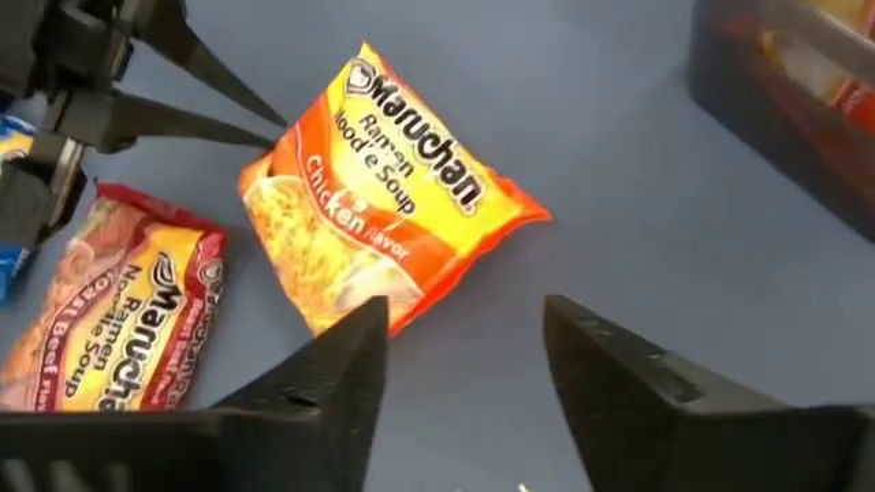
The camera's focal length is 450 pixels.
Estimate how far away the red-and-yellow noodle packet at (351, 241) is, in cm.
20.6
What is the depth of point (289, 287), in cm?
20.9
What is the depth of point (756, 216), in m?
0.177
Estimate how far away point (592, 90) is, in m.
0.212
